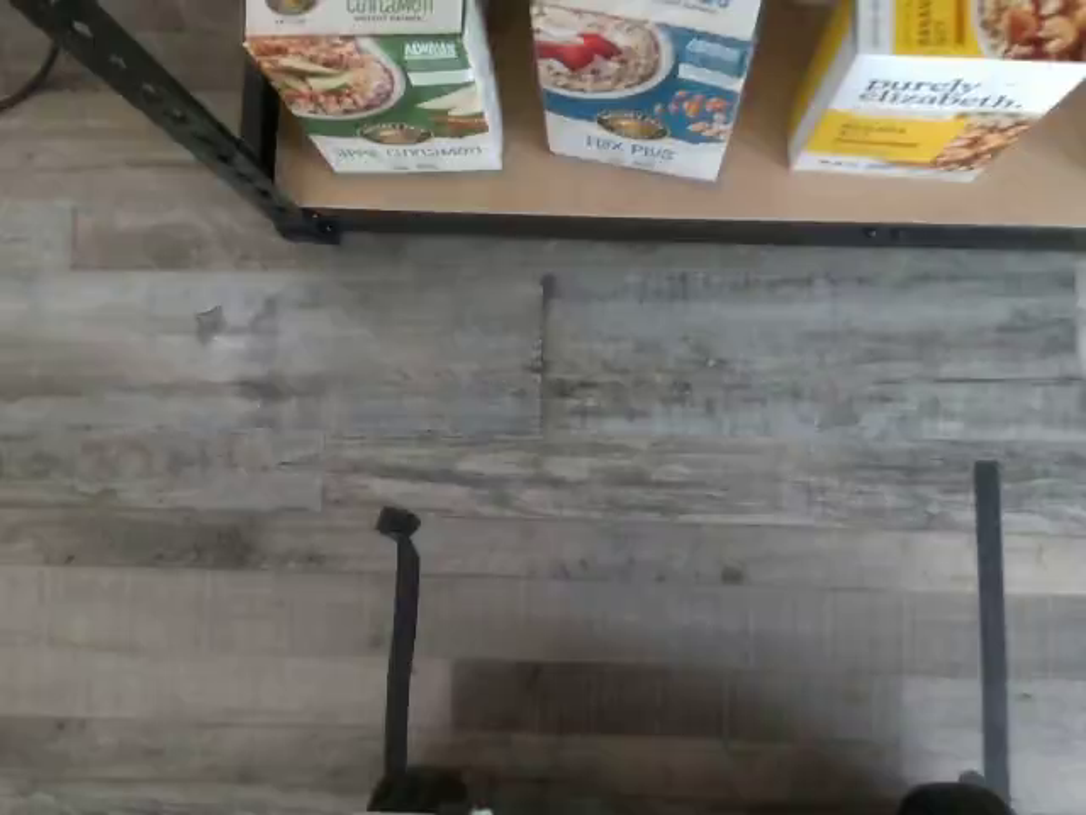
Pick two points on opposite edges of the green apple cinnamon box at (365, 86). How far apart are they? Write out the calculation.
Real span ≈ 13.8 cm
Opposite edges: (274, 86), (494, 86)
Span in the image = 494 - 274 = 220 px
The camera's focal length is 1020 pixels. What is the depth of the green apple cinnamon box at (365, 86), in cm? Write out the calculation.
Distance from the camera = focal length · real span / span in the image = 1020 · 13.8 / 220 = 64.0 cm
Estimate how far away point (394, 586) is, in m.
0.830
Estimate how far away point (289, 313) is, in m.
0.853
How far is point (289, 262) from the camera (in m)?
0.856
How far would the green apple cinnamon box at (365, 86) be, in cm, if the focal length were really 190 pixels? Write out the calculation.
Distance from the camera = focal length · real span / span in the image = 190 · 13.8 / 220 = 11.9 cm
